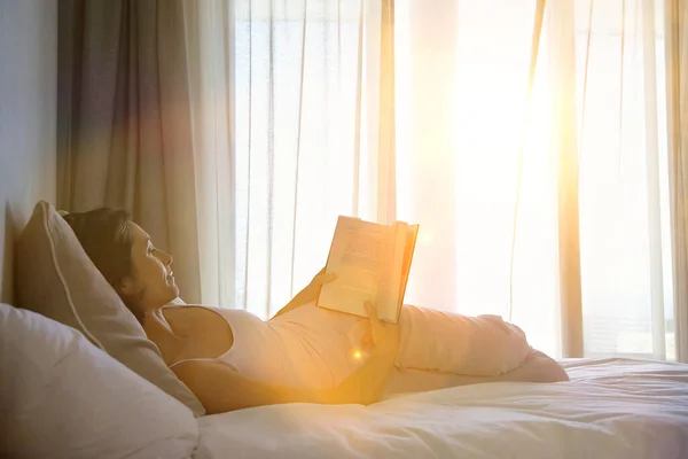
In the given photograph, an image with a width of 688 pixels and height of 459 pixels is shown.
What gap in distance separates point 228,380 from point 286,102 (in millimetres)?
1761

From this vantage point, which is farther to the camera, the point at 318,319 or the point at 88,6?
the point at 88,6

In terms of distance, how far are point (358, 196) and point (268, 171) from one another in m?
0.38

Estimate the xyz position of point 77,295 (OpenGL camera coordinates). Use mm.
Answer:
(-496, -123, -1334)

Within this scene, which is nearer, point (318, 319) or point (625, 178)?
point (318, 319)

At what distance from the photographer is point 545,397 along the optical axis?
1507 millimetres

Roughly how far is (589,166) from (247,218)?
4.91 ft

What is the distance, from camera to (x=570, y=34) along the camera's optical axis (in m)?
3.10

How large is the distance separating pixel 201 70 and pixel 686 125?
2049 millimetres

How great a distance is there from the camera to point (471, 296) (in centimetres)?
312

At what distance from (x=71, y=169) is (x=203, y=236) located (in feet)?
1.86

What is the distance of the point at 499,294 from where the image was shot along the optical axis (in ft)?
10.2

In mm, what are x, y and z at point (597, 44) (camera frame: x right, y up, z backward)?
(1109, 809, -3129)

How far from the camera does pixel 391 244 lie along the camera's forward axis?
1775 millimetres

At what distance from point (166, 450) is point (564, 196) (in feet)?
7.93

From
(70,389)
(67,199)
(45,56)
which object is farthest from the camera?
(67,199)

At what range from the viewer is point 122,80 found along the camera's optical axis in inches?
111

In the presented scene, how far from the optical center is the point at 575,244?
3084mm

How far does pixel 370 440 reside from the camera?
1177 mm

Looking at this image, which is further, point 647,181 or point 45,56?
point 647,181

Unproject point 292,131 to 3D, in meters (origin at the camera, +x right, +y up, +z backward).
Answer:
(-0.21, 0.41, -2.99)

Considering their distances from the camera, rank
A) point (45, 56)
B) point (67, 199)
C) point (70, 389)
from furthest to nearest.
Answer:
1. point (67, 199)
2. point (45, 56)
3. point (70, 389)

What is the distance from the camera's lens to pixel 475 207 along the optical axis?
3105 mm
